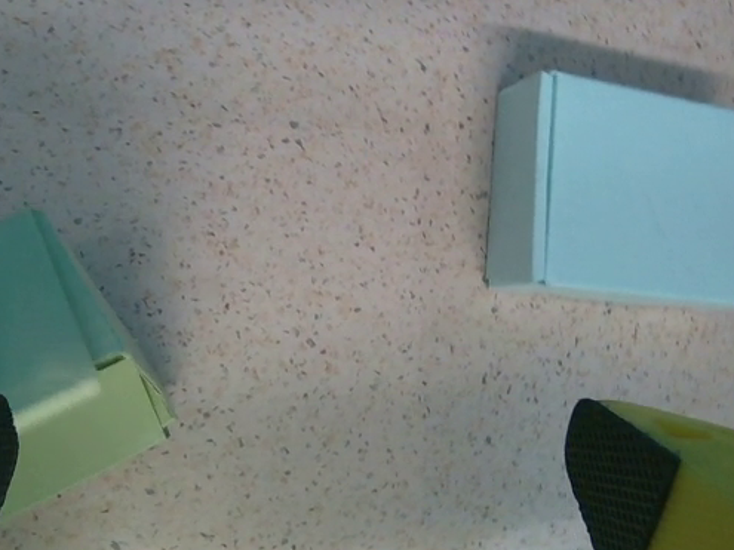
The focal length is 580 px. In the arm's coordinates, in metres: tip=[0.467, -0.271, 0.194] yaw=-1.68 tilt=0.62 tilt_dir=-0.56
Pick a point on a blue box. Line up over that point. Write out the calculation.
Blue box: pixel (638, 209)
Where the gripper would land: (175, 320)
Offset right in the picture ≈ 0.218 m
Offset up in the picture ≈ 0.053 m
Picture right, in the arm's axes = (cos(yaw), sin(yaw)) = (cos(-1.68), sin(-1.68)) = (-0.109, -0.994)
Picture up, in the arm's axes = (-sin(yaw), cos(yaw)) = (0.994, -0.109)
Move = offset right × picture right + offset up × picture up = 0.218 × (-0.109, -0.994) + 0.053 × (0.994, -0.109) = (0.029, -0.222) m
New position = tip + move = (0.467, -0.271) + (0.029, -0.222) = (0.496, -0.493) m
Length of the move = √(0.029² + (-0.222)²) = 0.224 m
Lined up before moving (within 0.02 m)? 0.224 ≥ 0.02, so no
